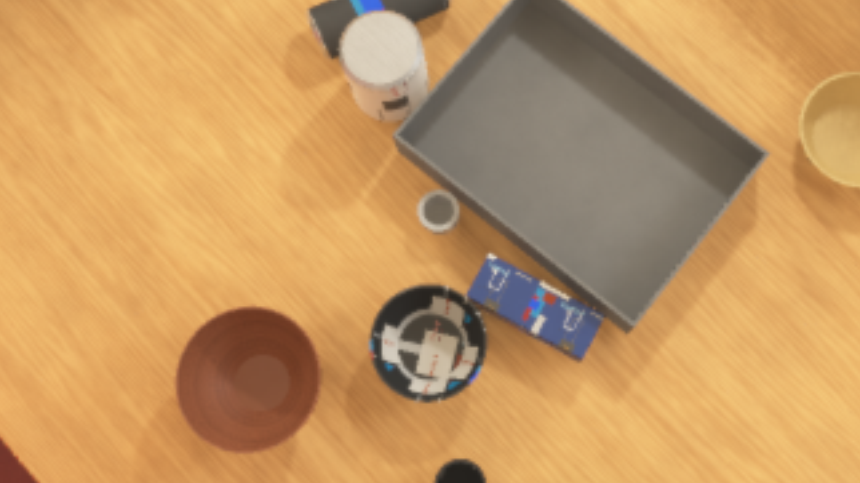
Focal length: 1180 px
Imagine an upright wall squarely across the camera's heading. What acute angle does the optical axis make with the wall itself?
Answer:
approximately 11°
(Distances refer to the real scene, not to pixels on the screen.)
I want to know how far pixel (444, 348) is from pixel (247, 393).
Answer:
approximately 0.184 metres
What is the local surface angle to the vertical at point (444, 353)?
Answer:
approximately 89°
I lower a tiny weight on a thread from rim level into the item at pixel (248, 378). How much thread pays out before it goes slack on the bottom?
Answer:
approximately 0.061 metres
